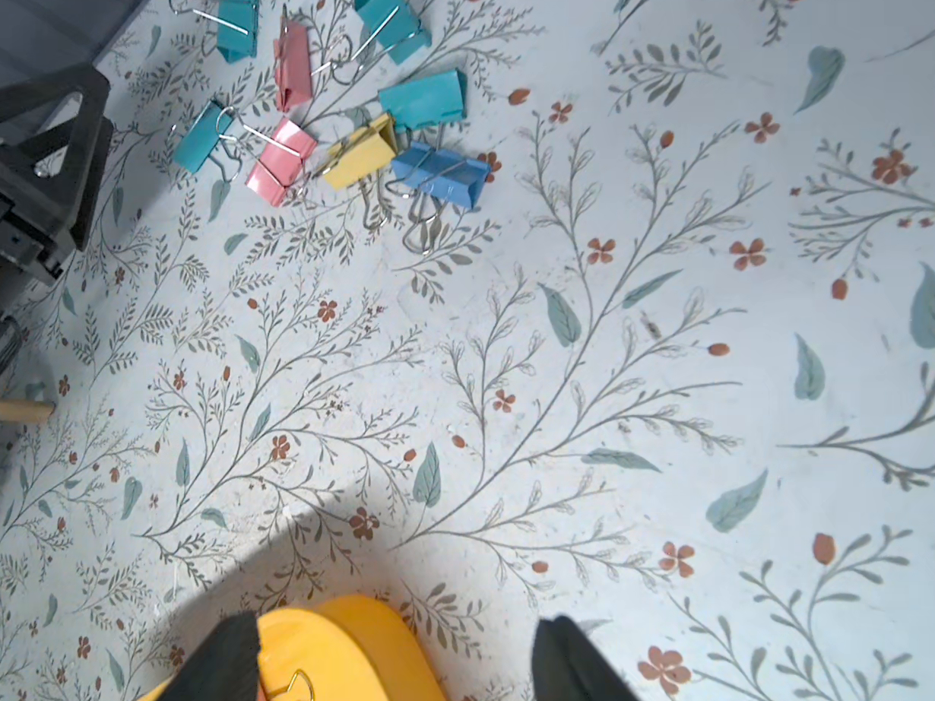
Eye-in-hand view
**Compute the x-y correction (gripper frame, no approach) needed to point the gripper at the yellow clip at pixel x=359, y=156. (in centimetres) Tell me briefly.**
Go 2.8 cm to the left and 4.8 cm up.

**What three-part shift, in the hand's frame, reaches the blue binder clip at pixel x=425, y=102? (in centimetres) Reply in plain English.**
1.2 cm to the right, 7.5 cm up and 27.0 cm forward from the fingertips.

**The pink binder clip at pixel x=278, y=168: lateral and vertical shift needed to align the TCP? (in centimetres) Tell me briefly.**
That's 8.6 cm to the left and 3.6 cm up.

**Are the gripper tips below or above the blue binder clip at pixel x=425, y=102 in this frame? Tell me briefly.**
In the frame, the gripper tips are below the blue binder clip at pixel x=425, y=102.

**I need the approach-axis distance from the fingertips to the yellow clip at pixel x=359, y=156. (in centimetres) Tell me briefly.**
Around 26.4 cm to go.

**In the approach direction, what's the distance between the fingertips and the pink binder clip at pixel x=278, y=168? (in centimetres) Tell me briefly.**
30.1 cm.

